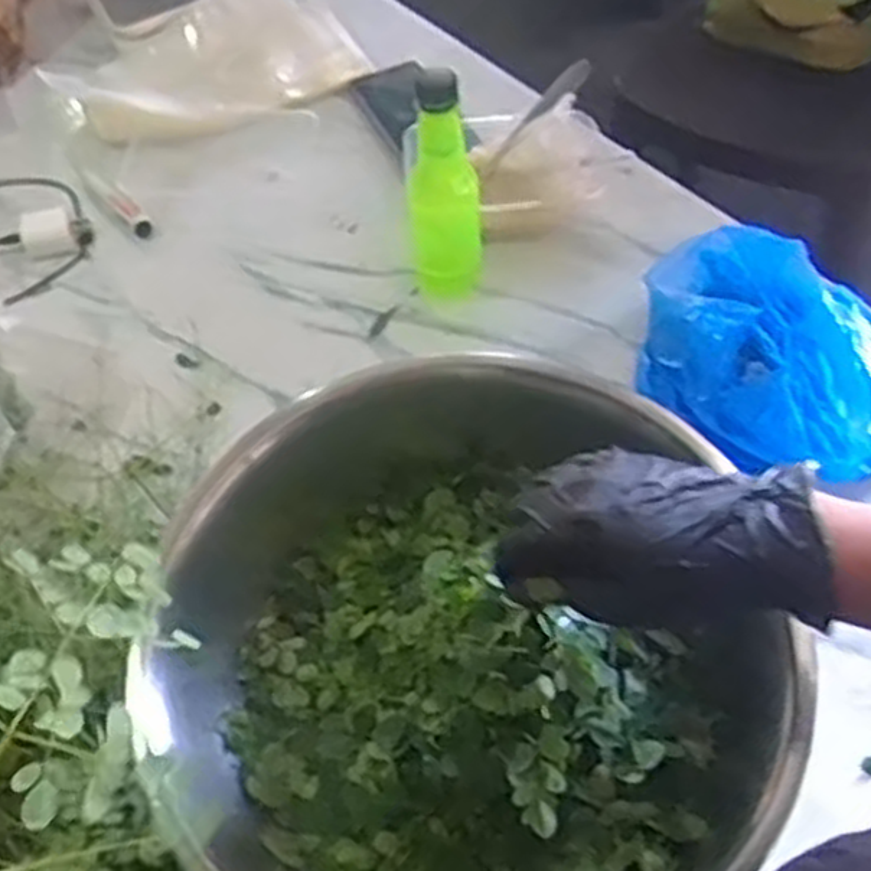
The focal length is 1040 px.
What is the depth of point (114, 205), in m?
0.953
